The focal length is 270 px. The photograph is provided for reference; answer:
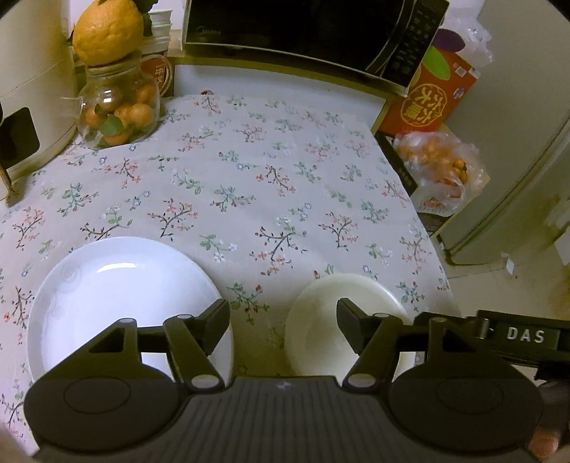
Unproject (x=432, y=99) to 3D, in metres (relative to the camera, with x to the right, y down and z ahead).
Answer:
(0.436, -0.412, 0.597)

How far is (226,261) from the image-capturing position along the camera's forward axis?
257 mm

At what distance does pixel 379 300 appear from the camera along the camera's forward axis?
21.4 cm

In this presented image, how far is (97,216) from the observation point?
23.9cm

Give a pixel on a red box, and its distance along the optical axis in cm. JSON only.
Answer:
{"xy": [431, 95], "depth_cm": 58.6}

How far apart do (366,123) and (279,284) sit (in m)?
0.488

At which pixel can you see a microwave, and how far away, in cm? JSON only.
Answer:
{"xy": [303, 32], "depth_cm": 33.0}

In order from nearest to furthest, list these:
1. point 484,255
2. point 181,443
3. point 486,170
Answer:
point 181,443, point 486,170, point 484,255

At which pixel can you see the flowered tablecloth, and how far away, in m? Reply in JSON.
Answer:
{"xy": [249, 185], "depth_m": 0.325}

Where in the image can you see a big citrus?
[106, 32]

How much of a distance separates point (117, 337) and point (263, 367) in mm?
155

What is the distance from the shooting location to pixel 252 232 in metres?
0.283

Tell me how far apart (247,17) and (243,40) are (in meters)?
0.042

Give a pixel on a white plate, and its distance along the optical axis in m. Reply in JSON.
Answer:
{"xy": [118, 291], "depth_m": 0.188}

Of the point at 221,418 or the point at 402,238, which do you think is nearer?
the point at 221,418

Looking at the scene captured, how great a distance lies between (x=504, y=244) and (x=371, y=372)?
1103mm

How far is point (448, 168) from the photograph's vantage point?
1.862ft

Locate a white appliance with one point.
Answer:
(32, 106)

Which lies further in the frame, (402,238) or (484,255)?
(484,255)

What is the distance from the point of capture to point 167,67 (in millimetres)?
340

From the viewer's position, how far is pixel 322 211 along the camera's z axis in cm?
33.0

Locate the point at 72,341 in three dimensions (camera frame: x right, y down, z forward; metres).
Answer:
(-0.170, 0.081, 0.153)

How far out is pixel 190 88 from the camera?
1.405 feet
